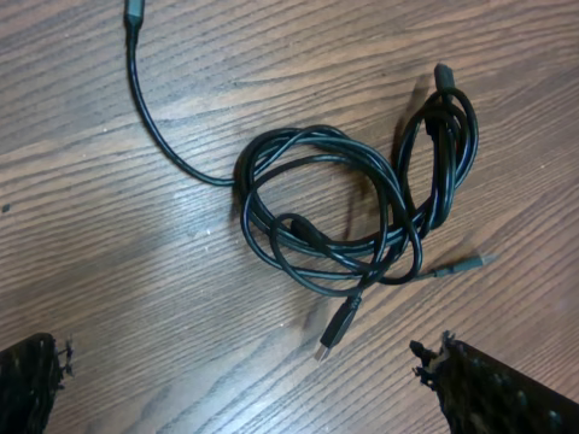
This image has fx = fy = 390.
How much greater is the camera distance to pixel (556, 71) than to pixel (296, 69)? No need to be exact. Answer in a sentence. My estimate is 85 mm.
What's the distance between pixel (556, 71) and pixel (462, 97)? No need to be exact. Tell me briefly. About 168 mm, straight-line.
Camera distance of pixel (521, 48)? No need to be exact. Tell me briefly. Close to 339 mm.
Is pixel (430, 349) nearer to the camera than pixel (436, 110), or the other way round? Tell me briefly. Going with pixel (436, 110).
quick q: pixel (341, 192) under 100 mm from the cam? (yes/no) No.
